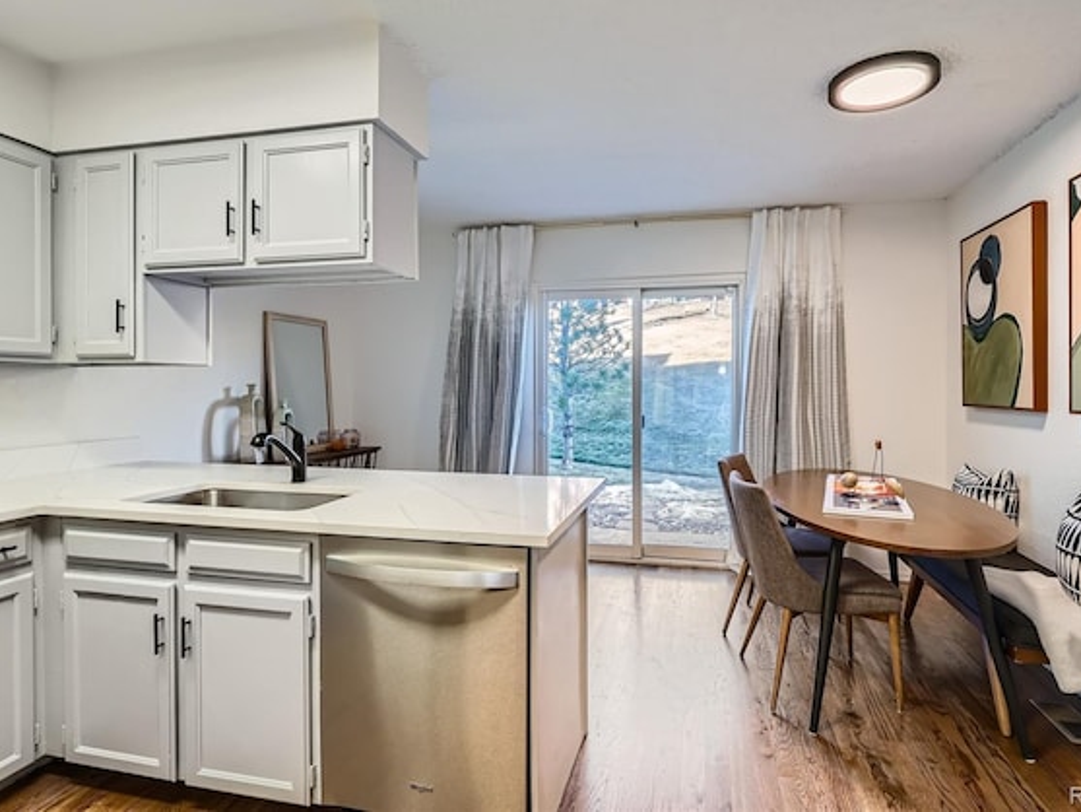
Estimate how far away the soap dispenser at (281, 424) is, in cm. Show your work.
Endpoints: (285, 399), (281, 441)
Physical size: about 25.0 cm
Apparent size = sqrt((285 - 281)^2 + (441 - 399)^2) = 42 px
Focal length: about 580 px
Distance = focal length * physical size / apparent size = 580 * 25.0 / 42 = 345.2 cm
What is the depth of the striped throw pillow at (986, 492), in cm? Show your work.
Endpoints: (954, 476), (1020, 510)
Physical size: about 36.4 cm
Apparent size = sqrt((1020 - 954)^2 + (510 - 476)^2) = 74 px
Distance = focal length * physical size / apparent size = 580 * 36.4 / 74 = 285.3 cm
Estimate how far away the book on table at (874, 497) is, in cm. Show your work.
Endpoints: (823, 498), (911, 505)
Physical size: about 38.2 cm
Apparent size = sqrt((911 - 823)^2 + (505 - 498)^2) = 88 px
Distance = focal length * physical size / apparent size = 580 * 38.2 / 88 = 251.8 cm
